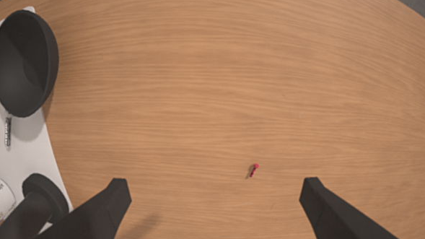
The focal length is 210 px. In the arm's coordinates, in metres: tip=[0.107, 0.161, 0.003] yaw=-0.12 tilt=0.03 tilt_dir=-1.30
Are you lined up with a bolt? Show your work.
Bolt: pixel (255, 167)
Spot straight below the gripper: (213, 129)
Offset right in the picture: about 0.045 m
Offset up in the picture: about -0.041 m
Picture right, in the arm's axes = (cos(yaw), sin(yaw)) = (cos(-0.12), sin(-0.12)) = (0.993, -0.120)
Picture up, in the arm's axes = (-sin(yaw), cos(yaw)) = (0.120, 0.993)
Move = offset right * picture right + offset up * picture up = 0.045 * (0.993, -0.120) + (-0.041) * (0.120, 0.993) = (0.040, -0.046) m
New position = tip + move = (0.107, 0.161) + (0.040, -0.046) = (0.147, 0.115) m
Distance to move = sqrt(0.040^2 + (-0.046)^2) = 0.061 m
Lined up (within 0.02 m)? 0.061 >= 0.02, so no
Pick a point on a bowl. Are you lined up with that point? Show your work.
Bowl: pixel (24, 63)
Spot straight below the gripper: (213, 129)
Offset right in the picture: about -0.223 m
Offset up in the picture: about 0.096 m
Picture right, in the arm's axes = (cos(yaw), sin(yaw)) = (cos(-0.12), sin(-0.12)) = (0.993, -0.120)
Picture up, in the arm's axes = (-sin(yaw), cos(yaw)) = (0.120, 0.993)
Move = offset right * picture right + offset up * picture up = -0.223 * (0.993, -0.120) + 0.096 * (0.120, 0.993) = (-0.210, 0.122) m
New position = tip + move = (0.107, 0.161) + (-0.210, 0.122) = (-0.103, 0.283) m
Distance to move = sqrt((-0.210)^2 + 0.122^2) = 0.243 m
Lined up (within 0.02 m)? 0.243 >= 0.02, so no
